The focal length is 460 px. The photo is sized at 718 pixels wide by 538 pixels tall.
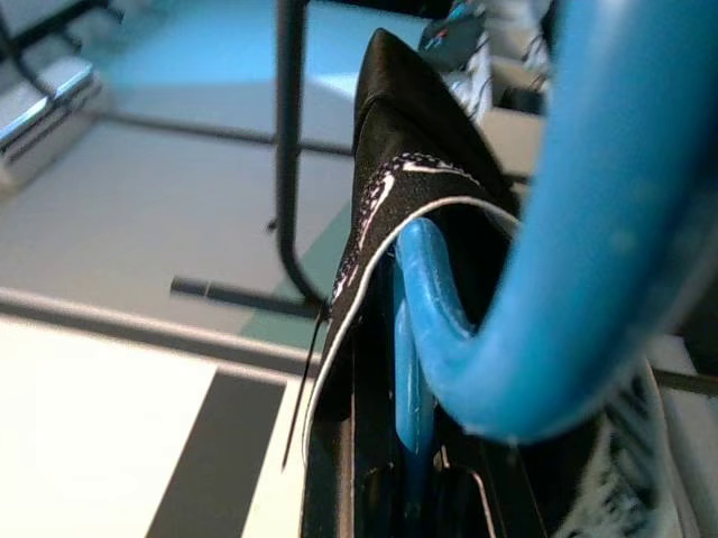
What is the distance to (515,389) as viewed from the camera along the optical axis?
0.202ft

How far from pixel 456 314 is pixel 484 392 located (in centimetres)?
1.2

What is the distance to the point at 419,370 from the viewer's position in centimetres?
7.0

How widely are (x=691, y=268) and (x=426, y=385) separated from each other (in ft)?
0.13

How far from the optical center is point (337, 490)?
6.4 centimetres

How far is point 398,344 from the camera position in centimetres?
7.1

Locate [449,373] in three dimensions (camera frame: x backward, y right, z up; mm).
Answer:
(-65, 13, -16)

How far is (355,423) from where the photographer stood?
69 millimetres

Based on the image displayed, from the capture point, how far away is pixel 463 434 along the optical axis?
0.07m

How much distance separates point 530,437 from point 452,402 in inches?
0.46

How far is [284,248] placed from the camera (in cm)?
54.0

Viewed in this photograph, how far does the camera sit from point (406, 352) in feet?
0.23

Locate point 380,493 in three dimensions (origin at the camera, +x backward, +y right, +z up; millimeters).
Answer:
(-64, 3, -34)

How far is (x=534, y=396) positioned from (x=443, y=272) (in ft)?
0.07

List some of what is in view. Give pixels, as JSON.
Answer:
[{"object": "blue hanger", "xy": [610, 224]}, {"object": "black cloth", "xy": [408, 136]}]
